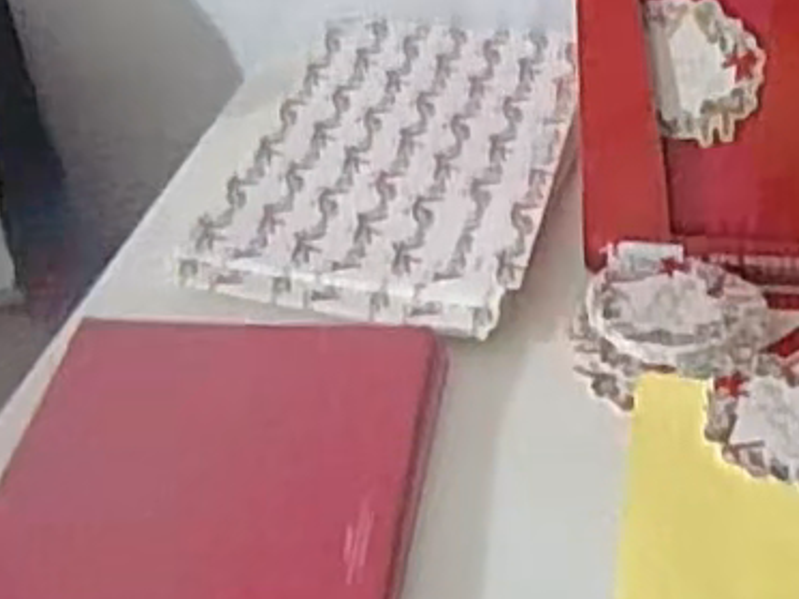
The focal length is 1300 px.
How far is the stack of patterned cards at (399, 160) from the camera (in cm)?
74.3
